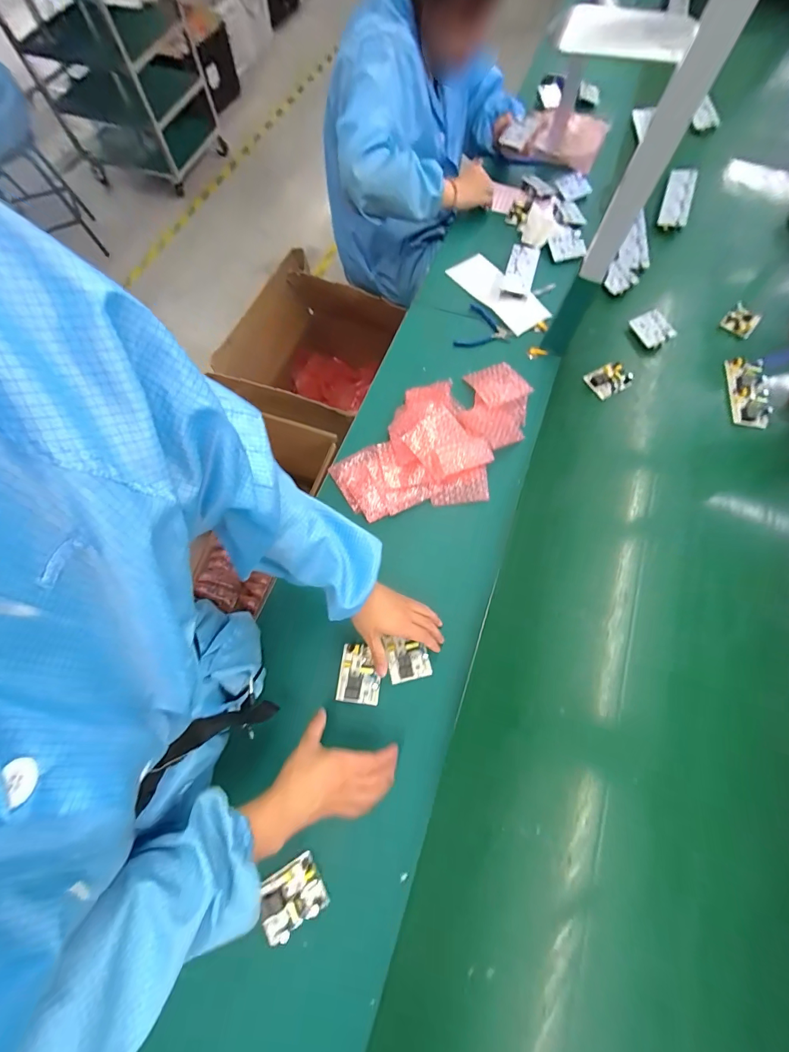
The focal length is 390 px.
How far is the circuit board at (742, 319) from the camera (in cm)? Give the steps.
Opposite edges: (748, 308), (730, 335)
Physical size ≈ 7.4 cm
Size in the image = √((748 - 730)² + (335 - 308)²) = 32 px
Depth = focal length × physical size / size in the image = 390 × 7.4 / 32 = 90.2 cm
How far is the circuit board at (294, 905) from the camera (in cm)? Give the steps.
Opposite edges: (260, 925), (323, 880)
Physical size ≈ 9.7 cm
Size in the image = √((323 - 260)² + (925 - 880)²) = 77 px
Depth = focal length × physical size / size in the image = 390 × 9.7 / 77 = 49.1 cm
